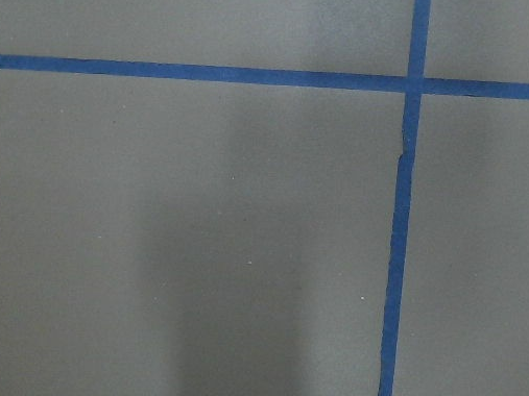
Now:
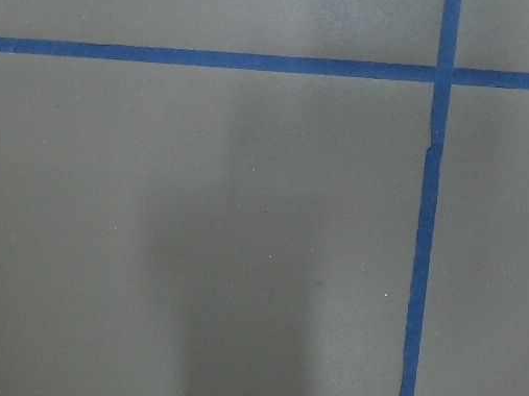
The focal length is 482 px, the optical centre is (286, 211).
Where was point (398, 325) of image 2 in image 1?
[375, 328]
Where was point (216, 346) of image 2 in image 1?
[199, 351]
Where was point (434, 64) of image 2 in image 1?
[404, 74]
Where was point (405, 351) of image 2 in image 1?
[382, 353]
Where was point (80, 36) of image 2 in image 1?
[64, 52]
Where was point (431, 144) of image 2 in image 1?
[403, 151]
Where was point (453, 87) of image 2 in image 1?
[423, 96]
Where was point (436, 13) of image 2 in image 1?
[406, 25]
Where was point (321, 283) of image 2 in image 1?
[300, 288]
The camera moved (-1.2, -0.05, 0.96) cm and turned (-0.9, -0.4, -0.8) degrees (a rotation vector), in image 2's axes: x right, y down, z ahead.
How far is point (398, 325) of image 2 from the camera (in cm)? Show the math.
Same point in image 1: (375, 328)
Lens distortion: small
Corrected for the turn = (375, 328) rotated by (0.9, 0.4, 0.8) degrees = (377, 321)
Disparity in x = 377 - 398 = -21 px
Pixels from centre = 377 - 286 = 91 px
Depth = (focal length · move right - pixels from centre · move ahead) / disparity = (482 · (-1.2) - 91 · 0.96) / (-21) = (-578.4 - 87.36) / (-21) = -665.76 / (-21) = 31.7 cm
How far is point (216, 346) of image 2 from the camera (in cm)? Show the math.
Same point in image 1: (199, 351)
Lens distortion: small
Corrected for the turn = (199, 351) rotated by (0.9, 0.4, 0.8) degrees = (201, 341)
Disparity in x = 201 - 216 = -15 px
Pixels from centre = 201 - 286 = -85 px
Depth = (focal length · move right - pixels from centre · move ahead) / disparity = (482 · (-1.2) - (-85) · 0.96) / (-15) = (-578.4 - (-81.6)) / (-15) = -496.8 / (-15) = 33.1 cm
